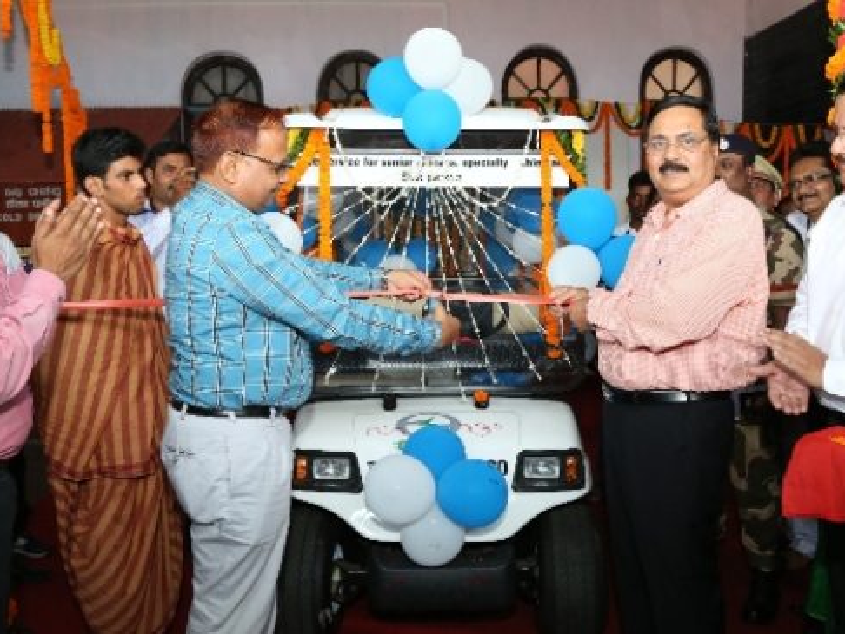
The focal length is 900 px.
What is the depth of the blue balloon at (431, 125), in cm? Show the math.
Edge pixels: (431, 89), (431, 153)
Actual size ~ 20.4 cm
Apparent size = 153 - 89 = 64 px
Depth = focal length * actual size / apparent size = 900 * 20.4 / 64 = 286.9 cm
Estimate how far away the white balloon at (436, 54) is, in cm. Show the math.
Edge pixels: (402, 57), (464, 57)
Actual size ~ 20.9 cm
Apparent size = 464 - 402 = 62 px
Depth = focal length * actual size / apparent size = 900 * 20.9 / 62 = 303.4 cm
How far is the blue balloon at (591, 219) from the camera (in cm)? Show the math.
Edge pixels: (594, 187), (594, 250)
Actual size ~ 21.1 cm
Apparent size = 250 - 187 = 63 px
Depth = focal length * actual size / apparent size = 900 * 21.1 / 63 = 301.4 cm
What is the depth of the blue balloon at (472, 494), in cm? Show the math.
Edge pixels: (435, 494), (508, 494)
Actual size ~ 20.1 cm
Apparent size = 508 - 435 = 73 px
Depth = focal length * actual size / apparent size = 900 * 20.1 / 73 = 247.8 cm
